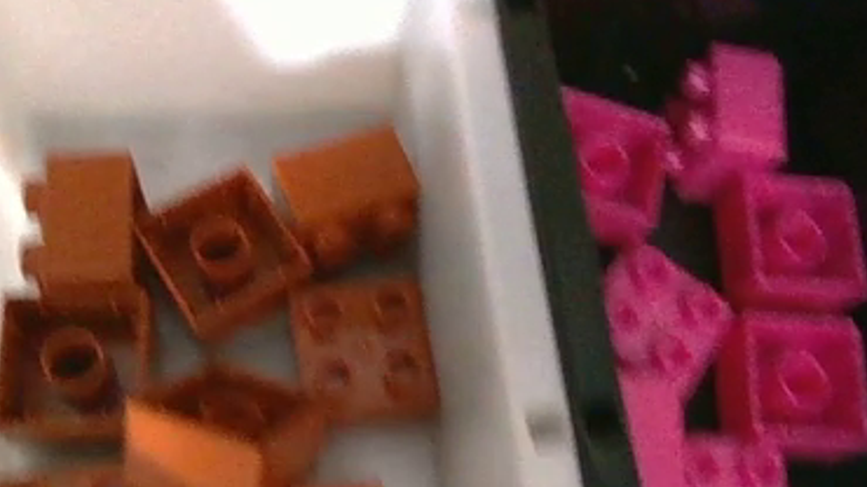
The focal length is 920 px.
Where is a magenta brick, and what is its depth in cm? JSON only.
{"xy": [793, 371], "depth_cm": 23.2}
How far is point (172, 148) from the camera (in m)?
0.247
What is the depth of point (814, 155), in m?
0.264
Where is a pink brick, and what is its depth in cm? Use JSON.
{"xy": [725, 113], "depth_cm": 24.3}
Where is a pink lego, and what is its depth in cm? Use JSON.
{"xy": [786, 230], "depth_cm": 24.7}
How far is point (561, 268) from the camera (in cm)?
16.9
